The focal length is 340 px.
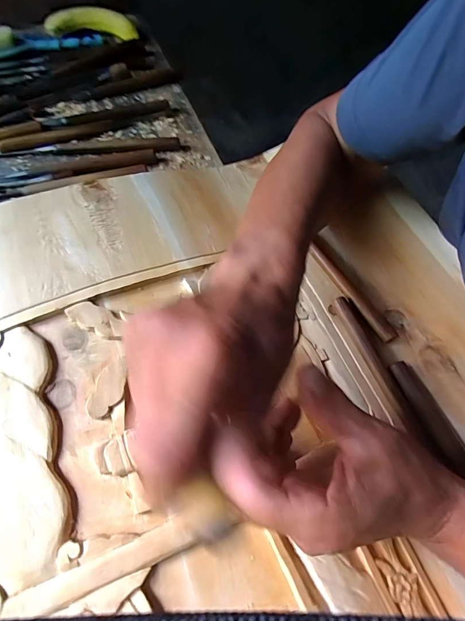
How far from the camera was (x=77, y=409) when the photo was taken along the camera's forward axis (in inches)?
10.57

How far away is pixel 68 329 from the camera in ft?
0.978

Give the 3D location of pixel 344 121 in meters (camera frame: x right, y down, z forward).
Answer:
(0.101, -0.171, 0.314)

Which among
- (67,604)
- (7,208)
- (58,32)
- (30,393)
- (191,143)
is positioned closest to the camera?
(67,604)

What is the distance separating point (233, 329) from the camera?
0.151 metres

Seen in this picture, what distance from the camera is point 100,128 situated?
502 millimetres

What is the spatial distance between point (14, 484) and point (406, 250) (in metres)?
0.459

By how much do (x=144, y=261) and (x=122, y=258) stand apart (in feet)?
0.068

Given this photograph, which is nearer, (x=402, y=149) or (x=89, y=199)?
(x=402, y=149)

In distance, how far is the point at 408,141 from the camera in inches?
11.32

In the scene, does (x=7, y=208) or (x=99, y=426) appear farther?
(x=7, y=208)

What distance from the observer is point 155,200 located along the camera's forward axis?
1.245 feet

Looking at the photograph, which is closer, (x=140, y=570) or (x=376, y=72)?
(x=140, y=570)

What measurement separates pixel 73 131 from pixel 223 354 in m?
0.505

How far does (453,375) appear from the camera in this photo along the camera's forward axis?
1.141ft

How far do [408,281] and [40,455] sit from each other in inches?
16.15

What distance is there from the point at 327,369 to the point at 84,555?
250 millimetres

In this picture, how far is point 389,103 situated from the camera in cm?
27.6

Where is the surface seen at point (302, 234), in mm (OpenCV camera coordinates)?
(50, -55, 250)

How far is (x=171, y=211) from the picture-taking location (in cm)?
38.0

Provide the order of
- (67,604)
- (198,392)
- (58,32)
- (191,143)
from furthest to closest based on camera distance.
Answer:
(58,32)
(191,143)
(67,604)
(198,392)

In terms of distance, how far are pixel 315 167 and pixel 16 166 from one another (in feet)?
1.368

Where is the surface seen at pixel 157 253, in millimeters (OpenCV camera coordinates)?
(-77, -58, 346)
